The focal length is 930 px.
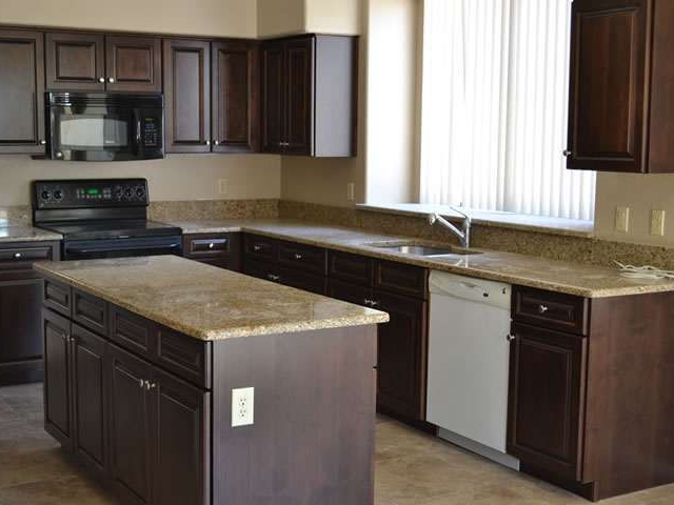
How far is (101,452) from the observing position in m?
3.72

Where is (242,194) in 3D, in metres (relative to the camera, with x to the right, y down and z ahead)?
(-0.69, -0.43, 6.85)

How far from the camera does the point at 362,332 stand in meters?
3.13

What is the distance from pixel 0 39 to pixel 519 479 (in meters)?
3.85

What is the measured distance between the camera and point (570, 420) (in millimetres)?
3769

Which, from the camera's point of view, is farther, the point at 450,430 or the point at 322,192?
the point at 322,192

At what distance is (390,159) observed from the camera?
5988 millimetres

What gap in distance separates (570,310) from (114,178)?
11.9 feet

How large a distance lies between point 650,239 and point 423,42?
7.60 feet

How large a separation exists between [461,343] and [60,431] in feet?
6.07

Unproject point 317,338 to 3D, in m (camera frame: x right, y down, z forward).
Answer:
(-0.06, 0.28, 3.04)

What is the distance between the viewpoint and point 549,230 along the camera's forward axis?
4.50m

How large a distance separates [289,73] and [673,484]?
3457mm

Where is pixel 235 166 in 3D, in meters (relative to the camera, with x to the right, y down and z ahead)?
(-0.74, -0.62, 6.79)

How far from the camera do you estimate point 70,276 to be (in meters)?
3.90

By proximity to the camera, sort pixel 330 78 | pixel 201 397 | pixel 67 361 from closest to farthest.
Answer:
pixel 201 397 < pixel 67 361 < pixel 330 78

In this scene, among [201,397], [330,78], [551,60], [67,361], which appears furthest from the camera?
[330,78]

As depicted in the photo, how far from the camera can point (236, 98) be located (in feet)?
20.8

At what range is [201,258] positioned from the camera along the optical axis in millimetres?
6061

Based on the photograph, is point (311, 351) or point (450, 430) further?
point (450, 430)

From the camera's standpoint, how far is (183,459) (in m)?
3.03

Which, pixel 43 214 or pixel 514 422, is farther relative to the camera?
pixel 43 214

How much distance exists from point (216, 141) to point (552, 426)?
3319 mm
